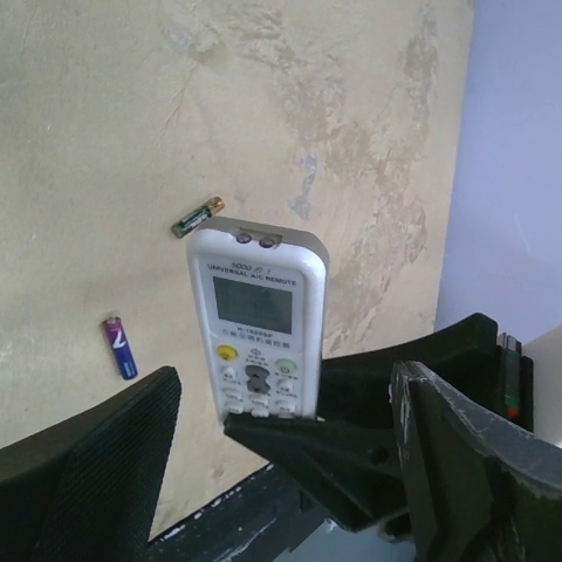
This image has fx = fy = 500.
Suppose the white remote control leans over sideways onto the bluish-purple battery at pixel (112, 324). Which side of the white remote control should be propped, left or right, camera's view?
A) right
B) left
B)
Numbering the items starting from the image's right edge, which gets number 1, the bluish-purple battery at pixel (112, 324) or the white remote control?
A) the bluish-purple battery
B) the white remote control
B)
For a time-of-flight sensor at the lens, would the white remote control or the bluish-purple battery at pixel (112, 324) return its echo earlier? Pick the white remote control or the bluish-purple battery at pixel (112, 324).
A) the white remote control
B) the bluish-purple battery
A)
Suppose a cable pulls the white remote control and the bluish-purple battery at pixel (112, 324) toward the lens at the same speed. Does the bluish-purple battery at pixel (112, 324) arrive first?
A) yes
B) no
B)
